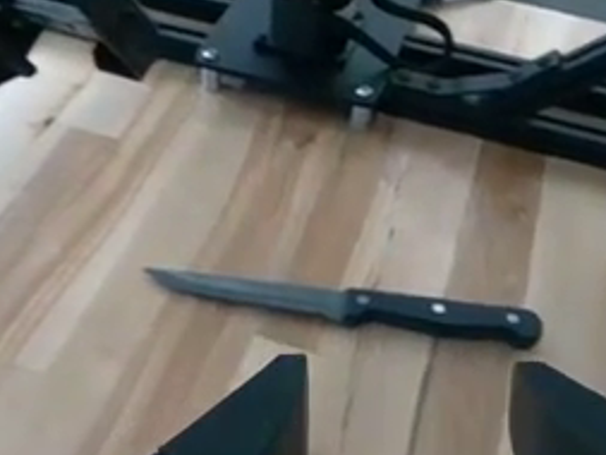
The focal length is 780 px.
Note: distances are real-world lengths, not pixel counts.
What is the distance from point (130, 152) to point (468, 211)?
8.48 inches

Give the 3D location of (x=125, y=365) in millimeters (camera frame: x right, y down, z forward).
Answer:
(-88, 69, 388)

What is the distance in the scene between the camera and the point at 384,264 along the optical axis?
17.50 inches

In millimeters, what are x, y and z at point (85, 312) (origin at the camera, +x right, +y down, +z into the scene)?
(-113, 45, 410)

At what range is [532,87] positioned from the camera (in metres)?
0.492

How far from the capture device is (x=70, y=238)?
0.445 m

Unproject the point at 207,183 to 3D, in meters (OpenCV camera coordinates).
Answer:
(-0.058, -0.027, 0.482)

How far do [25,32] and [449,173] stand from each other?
10.97 inches

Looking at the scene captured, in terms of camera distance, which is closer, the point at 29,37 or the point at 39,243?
the point at 29,37

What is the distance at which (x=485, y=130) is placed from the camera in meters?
0.526

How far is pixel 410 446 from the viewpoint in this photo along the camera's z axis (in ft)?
1.198

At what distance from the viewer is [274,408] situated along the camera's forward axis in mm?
87

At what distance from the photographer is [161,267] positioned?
43.4 centimetres

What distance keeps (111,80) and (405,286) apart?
0.851ft

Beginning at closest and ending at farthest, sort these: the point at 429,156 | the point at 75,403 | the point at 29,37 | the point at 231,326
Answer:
the point at 29,37 → the point at 75,403 → the point at 231,326 → the point at 429,156

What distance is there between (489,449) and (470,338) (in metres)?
0.065

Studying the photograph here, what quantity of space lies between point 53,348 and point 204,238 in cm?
10.6

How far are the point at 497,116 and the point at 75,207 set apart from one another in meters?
0.275

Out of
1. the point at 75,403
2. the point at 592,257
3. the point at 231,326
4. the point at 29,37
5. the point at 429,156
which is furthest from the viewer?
the point at 429,156

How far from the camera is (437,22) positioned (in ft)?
1.751

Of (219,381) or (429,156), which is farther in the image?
(429,156)

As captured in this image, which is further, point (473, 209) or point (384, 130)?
point (384, 130)

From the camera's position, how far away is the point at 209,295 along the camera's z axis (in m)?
0.420
